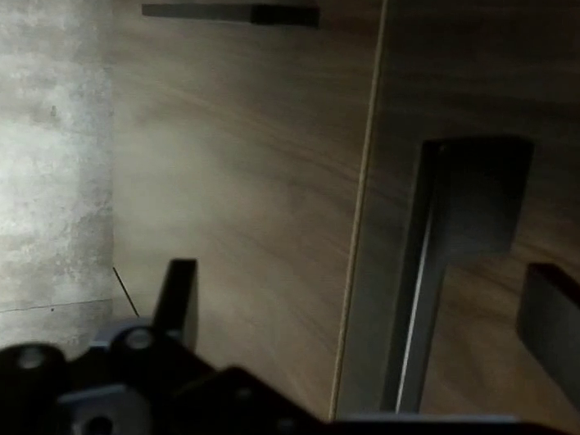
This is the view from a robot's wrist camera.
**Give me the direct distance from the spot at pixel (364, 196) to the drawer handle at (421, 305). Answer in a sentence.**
The Euclidean distance from the spot at pixel (364, 196) to the drawer handle at (421, 305) measures 8.7 cm.

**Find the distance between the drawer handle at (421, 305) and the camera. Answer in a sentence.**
The camera sees the drawer handle at (421, 305) at a depth of 18.9 cm.

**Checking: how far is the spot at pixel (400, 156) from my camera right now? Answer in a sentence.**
The spot at pixel (400, 156) appears at a camera distance of 24.3 cm.

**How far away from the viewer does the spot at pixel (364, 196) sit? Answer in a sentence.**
Relative to the camera, the spot at pixel (364, 196) sits at a depth of 26.7 cm.

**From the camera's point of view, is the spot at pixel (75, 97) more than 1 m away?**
no

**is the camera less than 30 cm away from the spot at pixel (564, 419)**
yes

